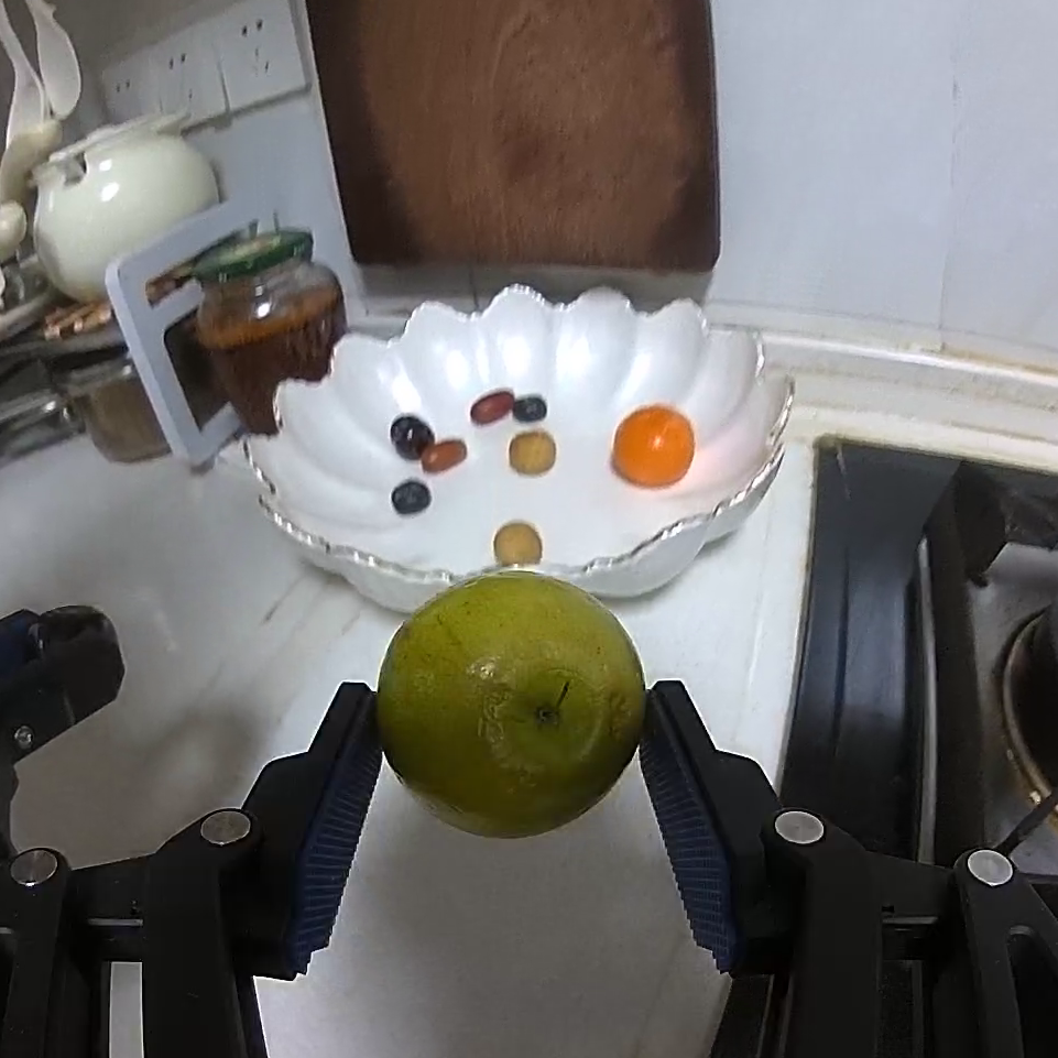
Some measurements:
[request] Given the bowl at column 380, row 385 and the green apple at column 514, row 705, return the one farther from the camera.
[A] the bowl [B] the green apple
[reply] A
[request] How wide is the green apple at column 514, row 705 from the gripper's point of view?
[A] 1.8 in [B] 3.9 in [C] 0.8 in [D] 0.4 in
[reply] A
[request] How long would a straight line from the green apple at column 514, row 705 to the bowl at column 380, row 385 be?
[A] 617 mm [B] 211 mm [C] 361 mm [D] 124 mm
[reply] C
